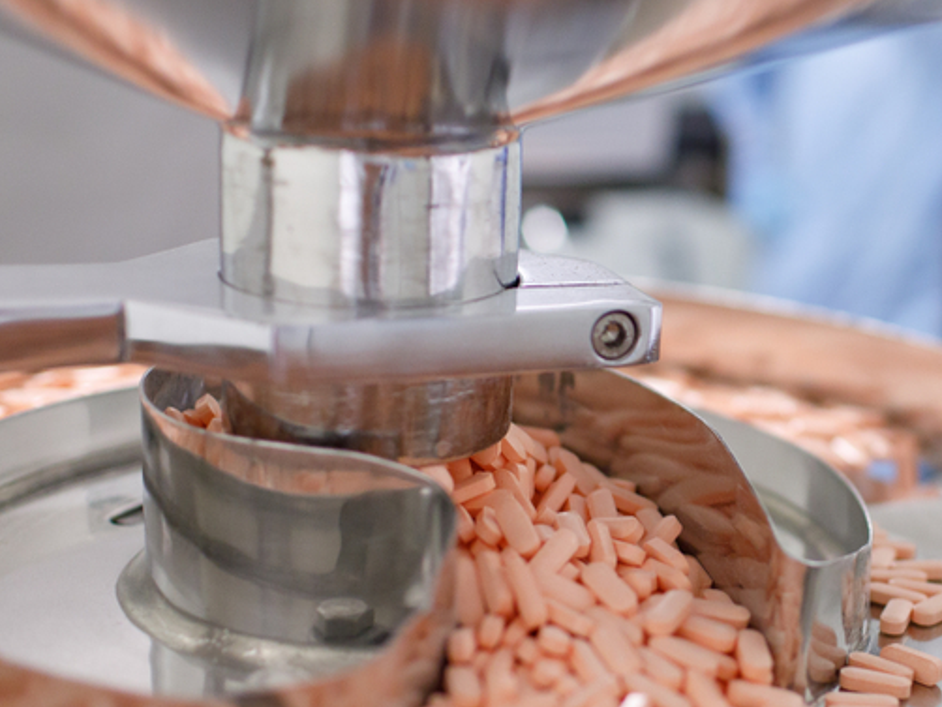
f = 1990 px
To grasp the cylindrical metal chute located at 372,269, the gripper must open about 3.4 inches.
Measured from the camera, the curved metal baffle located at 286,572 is 21.4 inches away.
